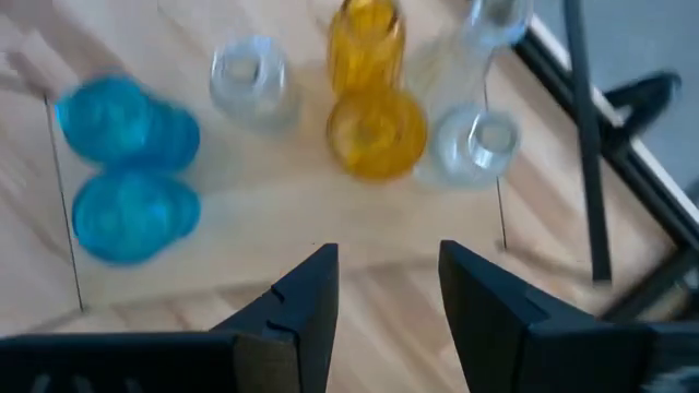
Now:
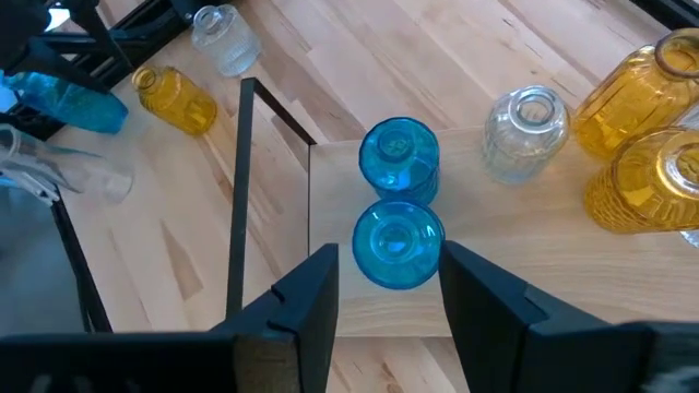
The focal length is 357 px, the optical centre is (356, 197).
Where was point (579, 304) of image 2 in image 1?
[332, 241]
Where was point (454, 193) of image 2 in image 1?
[217, 146]
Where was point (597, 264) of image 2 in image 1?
[348, 205]
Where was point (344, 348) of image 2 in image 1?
[137, 306]
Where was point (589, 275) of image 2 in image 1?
[340, 215]
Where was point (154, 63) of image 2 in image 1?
out of view
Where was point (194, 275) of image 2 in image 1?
out of view
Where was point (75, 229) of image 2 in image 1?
out of view
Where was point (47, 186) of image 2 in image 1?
out of view
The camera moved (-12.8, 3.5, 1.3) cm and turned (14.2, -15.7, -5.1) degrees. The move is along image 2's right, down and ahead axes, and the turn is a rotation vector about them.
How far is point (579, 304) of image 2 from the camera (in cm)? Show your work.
Same point in image 1: (332, 241)
Lens distortion: small
Corrected for the turn = (332, 241) rotated by (-14.2, 15.7, 5.1) degrees = (425, 340)
Parallax in x = 425 − 579 = -154 px
Pixels from centre = 425 − 356 = 69 px
Depth = (focal length × move right − pixels from centre × move ahead) ÷ parallax = (357 × (-12.8) − 69 × 1.3) ÷ (-154) = (-4569.6 − 89.7) ÷ (-154) = -4659.3 ÷ (-154) = 30.3 cm
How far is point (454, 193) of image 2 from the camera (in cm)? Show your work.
Same point in image 1: (217, 146)
Lens distortion: small
Corrected for the turn = (217, 146) rotated by (-14.2, 15.7, 5.1) degrees = (323, 229)
Parallax in x = 323 − 454 = -131 px
Pixels from centre = 323 − 356 = -33 px
Depth = (focal length × move right − pixels from centre × move ahead) ÷ parallax = (357 × (-12.8) − (-33) × 1.3) ÷ (-131) = (-4569.6 − (-42.9)) ÷ (-131) = -4526.7 ÷ (-131) = 34.6 cm
